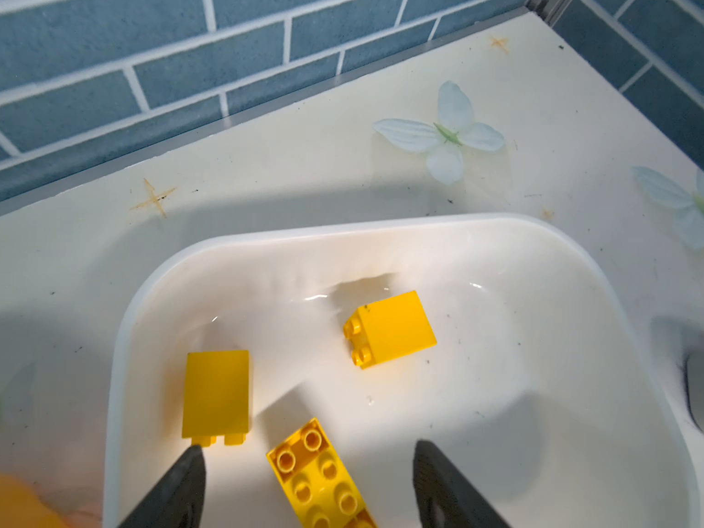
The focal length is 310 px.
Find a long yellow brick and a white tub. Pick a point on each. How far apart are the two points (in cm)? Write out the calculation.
Long yellow brick: pixel (318, 478), depth ≈ 15.5 cm
White tub: pixel (309, 236), depth ≈ 15.7 cm
Gap in the image plane ≈ 11.3 cm
Depth gap = 15.7 - 15.5 = 0.2 cm
Distance = √(gap in the image plane² + depth gap²) = √(11.3² + 0.2²) = 11.3 cm
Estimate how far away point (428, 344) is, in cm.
17.3
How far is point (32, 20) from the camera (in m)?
0.163
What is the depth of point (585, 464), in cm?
17.4
